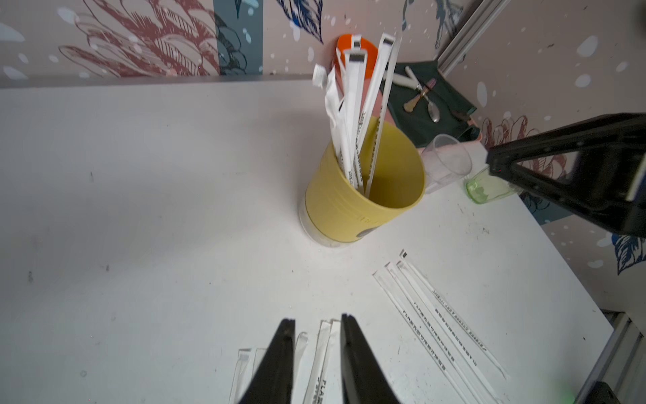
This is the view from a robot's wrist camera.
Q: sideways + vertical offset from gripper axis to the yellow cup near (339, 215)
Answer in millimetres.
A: right by 23 / down by 44
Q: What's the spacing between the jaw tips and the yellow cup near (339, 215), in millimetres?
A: 164
